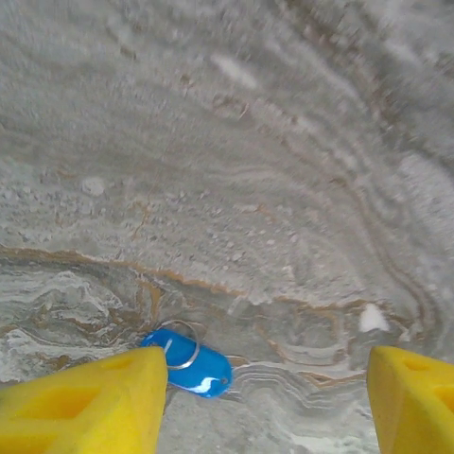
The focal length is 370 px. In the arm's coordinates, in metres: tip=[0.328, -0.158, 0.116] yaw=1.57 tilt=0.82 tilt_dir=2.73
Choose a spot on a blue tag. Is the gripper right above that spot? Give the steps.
Blue tag: pixel (207, 377)
Where the gripper would land: (188, 352)
Offset right in the image ≈ 0.010 m
Offset up in the image ≈ -0.013 m
Image right, in the arm's axes = (cos(yaw), sin(yaw)) = (cos(1.57), sin(1.57)) = (0.001, 1.000)
Image up, in the arm's axes = (-sin(yaw), cos(yaw)) = (-1.000, 0.001)
Move = offset right * image right + offset up * image up = 0.010 * (0.001, 1.000) + (-0.013) * (-1.000, 0.001) = (0.013, 0.010) m
Target = tip + move = (0.328, -0.158) + (0.013, 0.010) = (0.341, -0.148) m
Distance to move = sqrt(0.013^2 + 0.010^2) = 0.016 m
Lined up (within 0.02 m)? 0.016 < 0.02, so yes
